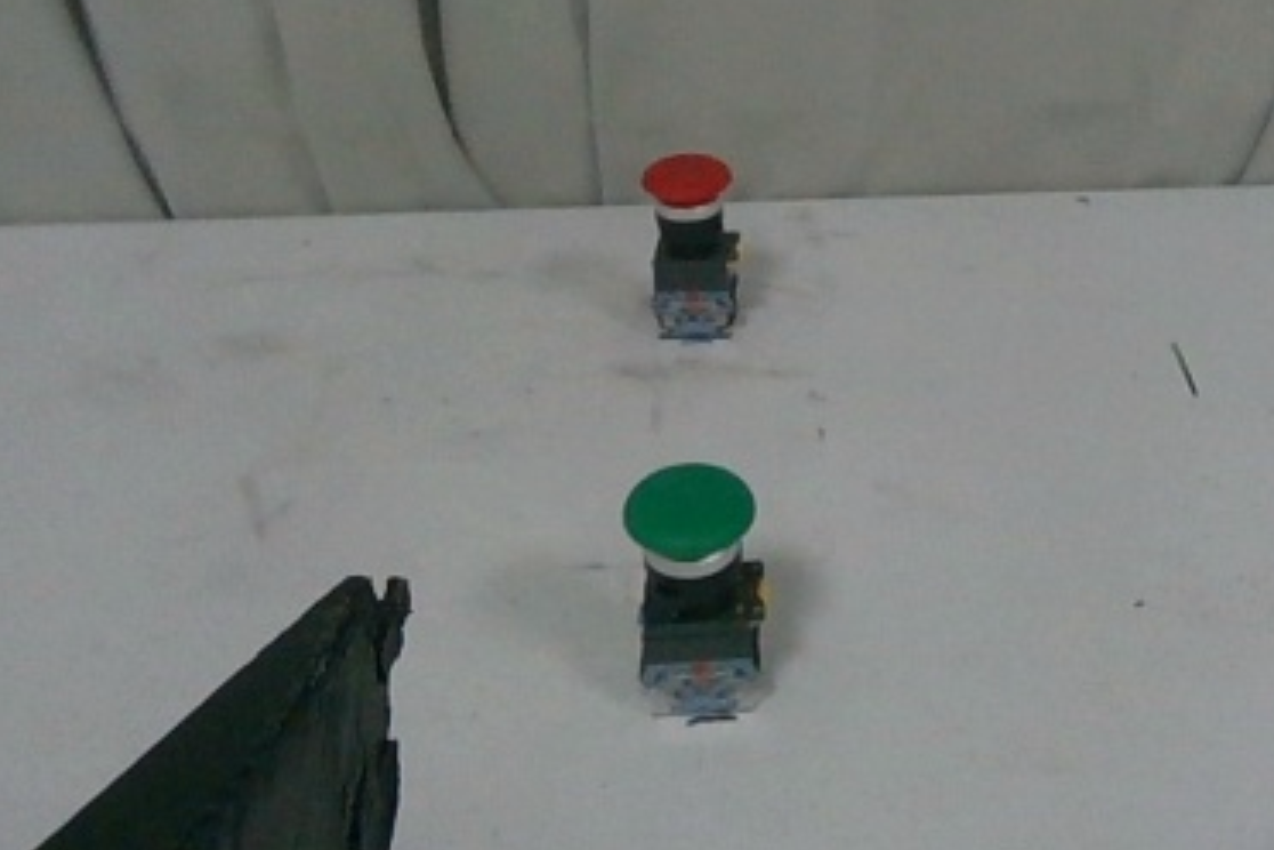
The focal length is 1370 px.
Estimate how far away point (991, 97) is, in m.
0.672
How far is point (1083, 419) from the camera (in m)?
0.551
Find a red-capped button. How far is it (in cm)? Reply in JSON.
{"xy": [686, 183], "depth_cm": 57.5}
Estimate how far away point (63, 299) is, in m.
0.649
